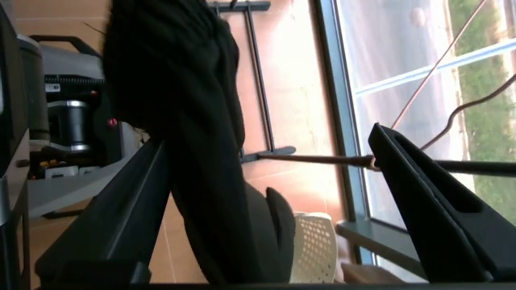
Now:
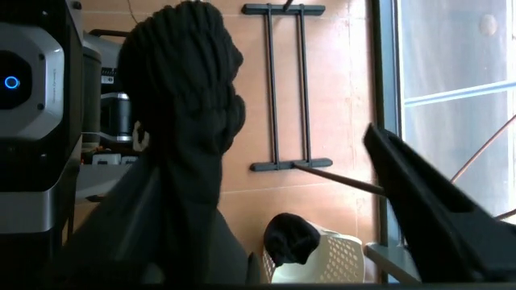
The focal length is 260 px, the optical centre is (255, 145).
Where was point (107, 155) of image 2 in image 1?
[62, 168]
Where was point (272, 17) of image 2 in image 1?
[220, 14]
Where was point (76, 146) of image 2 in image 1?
[23, 141]
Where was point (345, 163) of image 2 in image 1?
[307, 148]
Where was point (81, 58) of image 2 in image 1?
[17, 50]
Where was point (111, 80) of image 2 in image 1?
[57, 88]
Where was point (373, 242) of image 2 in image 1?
[343, 220]
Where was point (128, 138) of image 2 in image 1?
[84, 146]
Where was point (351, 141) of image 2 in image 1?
[310, 127]
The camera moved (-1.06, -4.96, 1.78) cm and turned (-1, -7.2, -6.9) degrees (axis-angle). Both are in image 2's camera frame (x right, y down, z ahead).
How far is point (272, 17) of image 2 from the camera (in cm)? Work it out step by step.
In image 1: (220, 14)
Lens distortion: small
With the camera's turn undone = (220, 14) rotated by (1, 7.2, 6.9) degrees = (269, 8)
Shift in y = 8 - 17 = -9 px, too small to triangulate
Depth ≈ 117.7 cm
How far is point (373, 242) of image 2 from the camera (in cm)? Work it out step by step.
In image 1: (343, 220)
Lens distortion: small
With the camera's turn undone = (343, 220) rotated by (1, 7.2, 6.9) degrees = (370, 231)
Shift in y = 231 - 242 = -11 px
Pixels from centre = 231 - 145 = 86 px
Depth = (focal length * move down - pixels from centre * move ahead) / shift = (260 * (-4.96) - 86 * 1.78) / (-11) = (-1289.6 - 153.08) / (-11) = -1442.68 / (-11) = 131.2 cm
